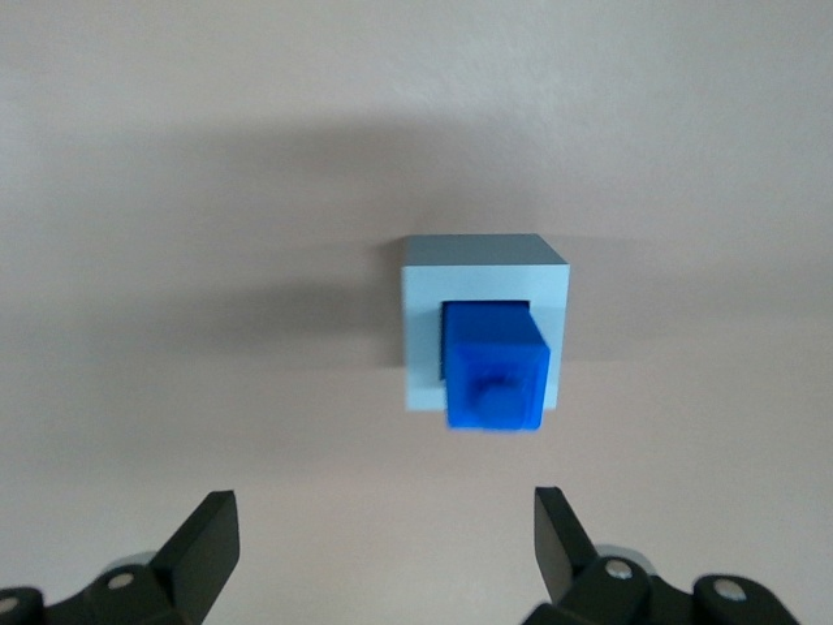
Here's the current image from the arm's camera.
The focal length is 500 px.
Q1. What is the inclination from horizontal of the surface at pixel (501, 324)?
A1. 89°

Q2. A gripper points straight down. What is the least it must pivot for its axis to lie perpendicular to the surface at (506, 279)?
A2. 2°

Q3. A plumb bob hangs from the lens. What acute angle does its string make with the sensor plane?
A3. 69°

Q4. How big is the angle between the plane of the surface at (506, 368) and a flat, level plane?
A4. 13°

